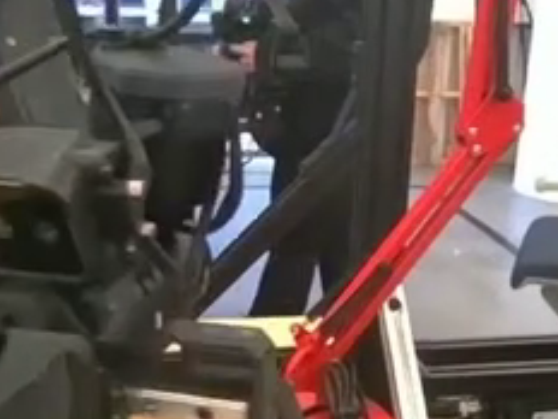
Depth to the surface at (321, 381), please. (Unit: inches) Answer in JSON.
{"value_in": 21.9}
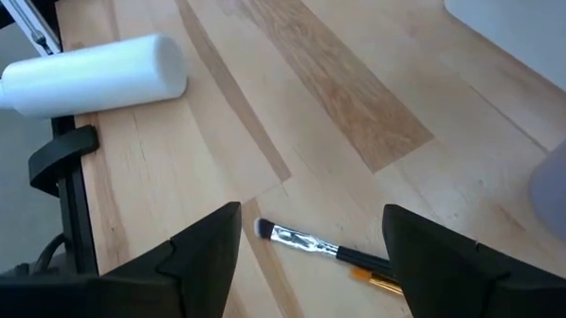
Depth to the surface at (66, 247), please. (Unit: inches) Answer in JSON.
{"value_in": 8.3}
